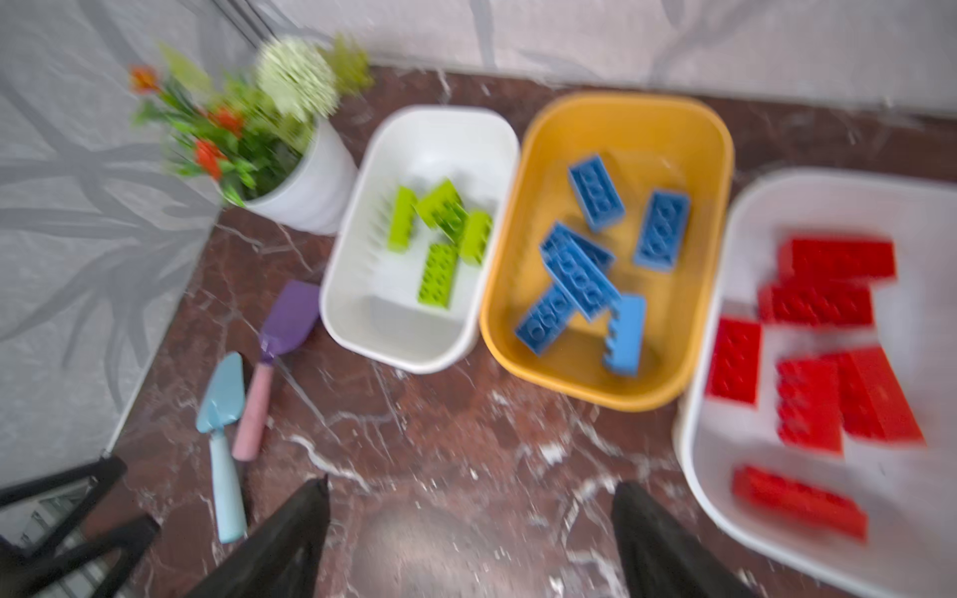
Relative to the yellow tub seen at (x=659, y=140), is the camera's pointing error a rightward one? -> No
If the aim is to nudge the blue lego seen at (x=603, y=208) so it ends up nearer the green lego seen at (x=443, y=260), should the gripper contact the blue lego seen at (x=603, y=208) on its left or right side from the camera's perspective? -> Right
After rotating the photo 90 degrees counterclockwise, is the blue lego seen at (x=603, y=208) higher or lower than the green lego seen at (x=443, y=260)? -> Higher
